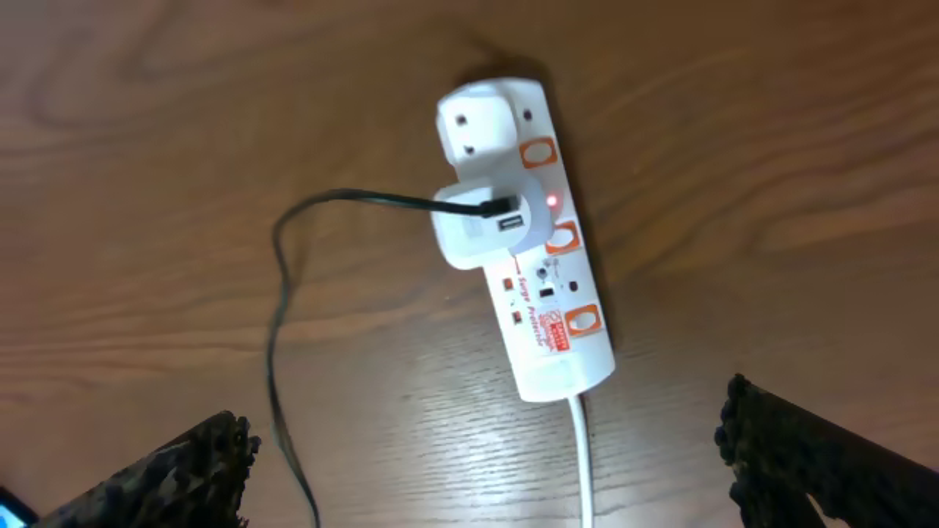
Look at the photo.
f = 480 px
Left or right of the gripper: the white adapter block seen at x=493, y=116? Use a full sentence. With the gripper as reference, the white adapter block seen at x=493, y=116 sits to the right.
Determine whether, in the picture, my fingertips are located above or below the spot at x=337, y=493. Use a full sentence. The fingertips appear above the spot at x=337, y=493 in the picture.
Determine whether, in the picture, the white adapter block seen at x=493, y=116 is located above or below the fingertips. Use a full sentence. The white adapter block seen at x=493, y=116 appears above the fingertips in the picture.
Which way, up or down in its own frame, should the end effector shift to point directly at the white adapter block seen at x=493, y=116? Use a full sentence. In gripper coordinates, pointing straight at the white adapter block seen at x=493, y=116 requires the gripper to move up.
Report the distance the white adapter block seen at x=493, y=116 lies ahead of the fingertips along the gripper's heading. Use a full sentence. The approach-axis offset between the TCP and the white adapter block seen at x=493, y=116 is 9.0 in.
